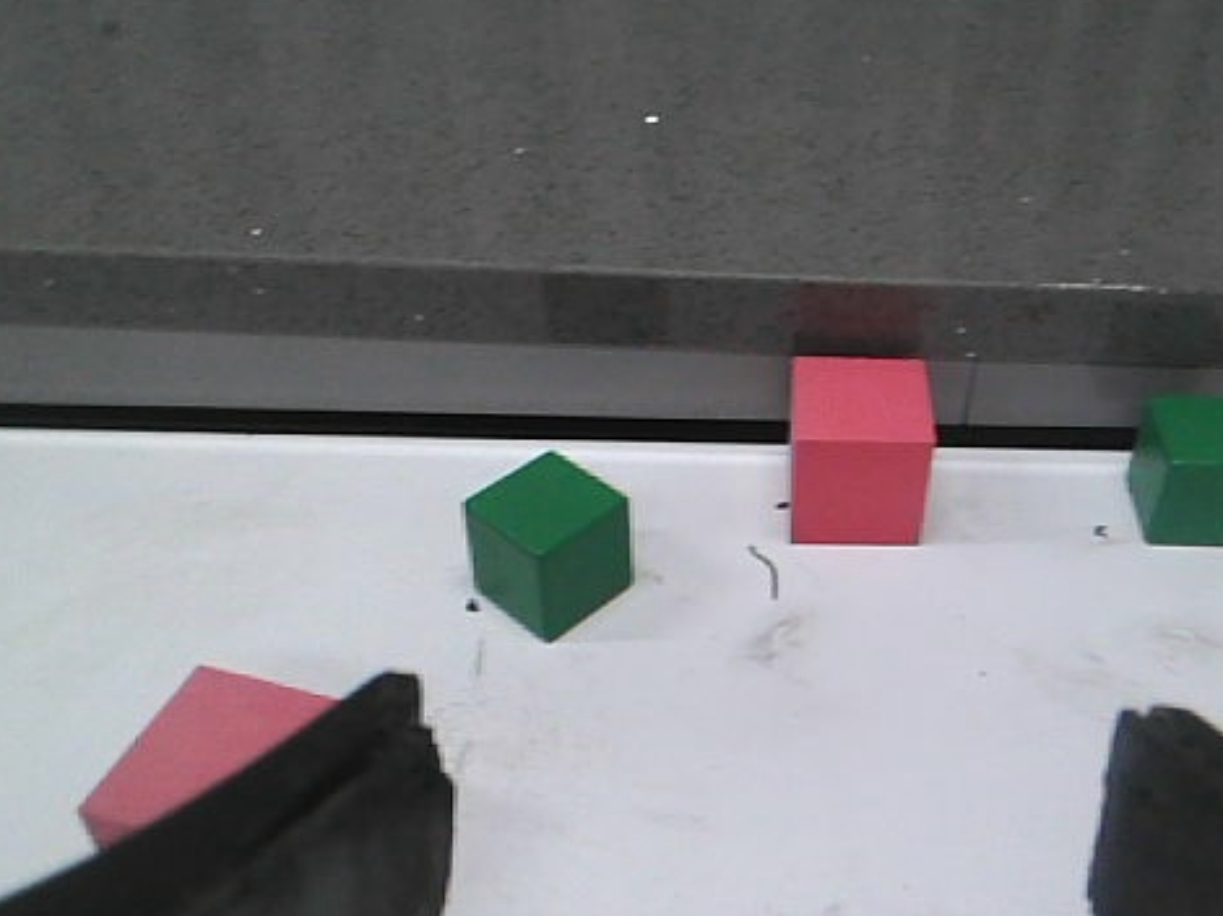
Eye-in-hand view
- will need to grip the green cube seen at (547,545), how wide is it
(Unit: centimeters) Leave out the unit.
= 7.3
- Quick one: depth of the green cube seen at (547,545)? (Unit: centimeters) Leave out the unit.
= 48.5
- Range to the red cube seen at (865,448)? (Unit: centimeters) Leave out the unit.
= 52.8
